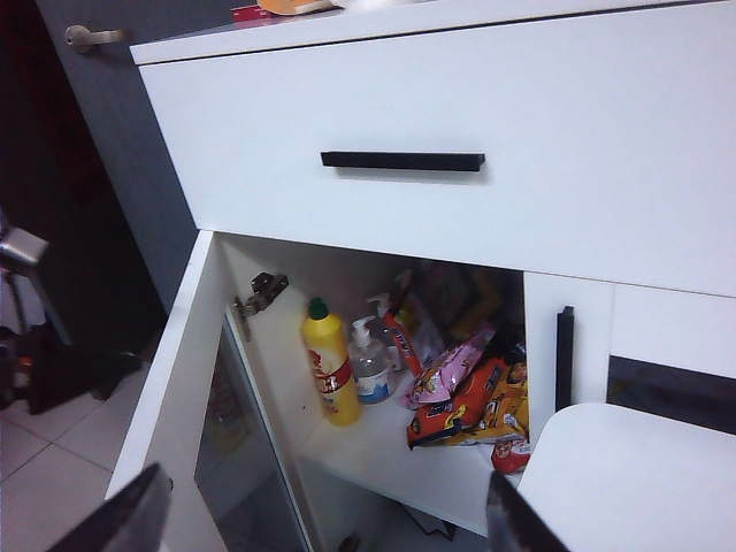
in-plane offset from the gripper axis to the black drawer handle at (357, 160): Left: 1 cm; down: 7 cm.
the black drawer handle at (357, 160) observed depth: 45 cm.
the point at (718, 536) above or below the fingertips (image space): Below.
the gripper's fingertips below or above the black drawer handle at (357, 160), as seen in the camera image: Below.
